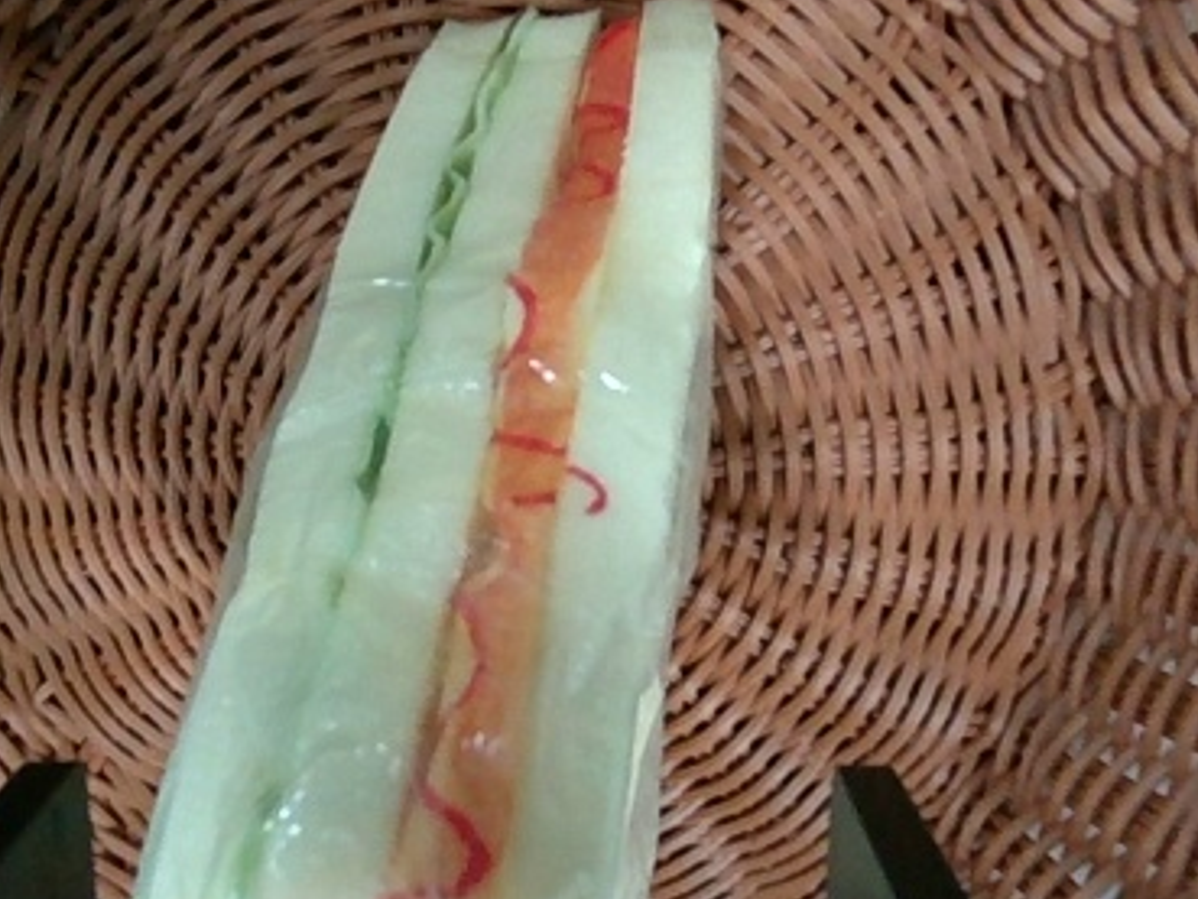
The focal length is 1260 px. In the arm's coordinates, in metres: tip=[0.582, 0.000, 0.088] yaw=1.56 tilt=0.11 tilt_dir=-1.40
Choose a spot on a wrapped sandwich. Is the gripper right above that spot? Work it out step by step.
Wrapped sandwich: pixel (475, 628)
Where the gripper would land: (470, 783)
Error right in the image ≈ 0.006 m
Error up in the image ≈ 0.031 m
Image right, in the arm's axes = (cos(yaw), sin(yaw)) = (cos(1.56), sin(1.56)) = (0.011, 1.000)
Image up, in the arm's axes = (-sin(yaw), cos(yaw)) = (-1.000, 0.011)
Move = error right * image right + error up * image up = 0.006 * (0.011, 1.000) + 0.031 * (-1.000, 0.011) = (-0.031, 0.006) m
Goal = tip + move = (0.582, 0.000) + (-0.031, 0.006) = (0.551, 0.006) m
Distance to move = sqrt((-0.031)^2 + 0.006^2) = 0.032 m
Lined up (within 0.02 m)? 0.032 >= 0.02, so no
